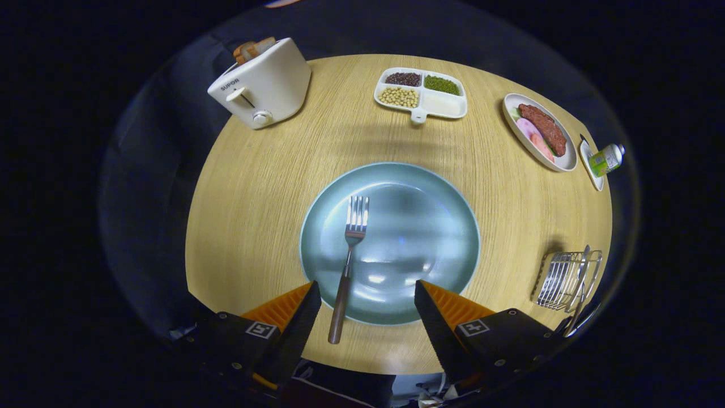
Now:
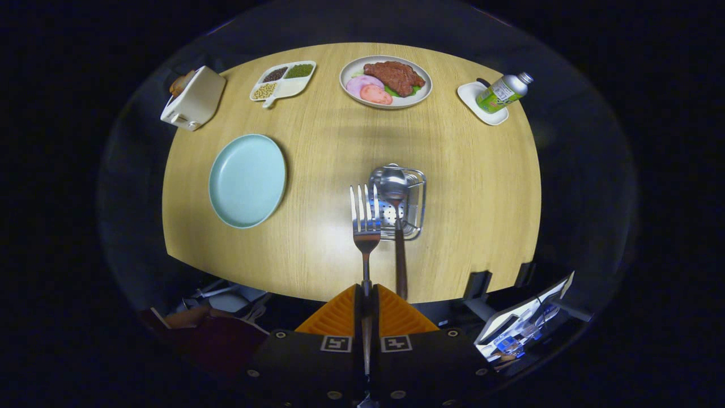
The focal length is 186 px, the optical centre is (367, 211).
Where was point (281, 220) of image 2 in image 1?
hidden
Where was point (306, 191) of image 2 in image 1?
[487, 271]
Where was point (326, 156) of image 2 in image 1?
[512, 222]
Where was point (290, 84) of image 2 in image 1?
[439, 99]
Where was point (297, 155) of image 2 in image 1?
[477, 216]
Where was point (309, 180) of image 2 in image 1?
[492, 256]
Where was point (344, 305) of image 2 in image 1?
on the gripper
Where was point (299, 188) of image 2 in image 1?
[479, 267]
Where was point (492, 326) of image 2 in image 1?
out of view
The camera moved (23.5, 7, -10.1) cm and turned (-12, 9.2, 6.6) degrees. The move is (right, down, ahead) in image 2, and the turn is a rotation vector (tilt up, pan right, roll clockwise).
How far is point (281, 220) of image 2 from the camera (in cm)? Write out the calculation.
In image 1: hidden, so can't triangulate
Depth ~ 32.6 cm
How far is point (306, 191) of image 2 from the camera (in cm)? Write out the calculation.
In image 1: (487, 271)
Lens distortion: too large to triangulate
Depth ~ 32.4 cm
